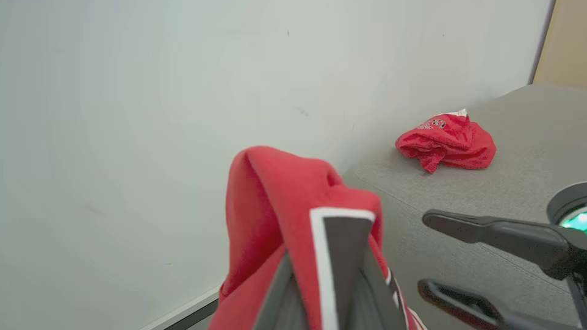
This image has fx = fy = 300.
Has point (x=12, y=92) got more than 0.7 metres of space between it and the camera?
no
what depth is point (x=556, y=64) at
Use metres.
1.273
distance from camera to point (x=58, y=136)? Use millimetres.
458
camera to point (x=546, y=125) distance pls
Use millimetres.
653
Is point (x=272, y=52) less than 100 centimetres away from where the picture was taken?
yes
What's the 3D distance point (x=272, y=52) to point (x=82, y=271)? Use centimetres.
53.2
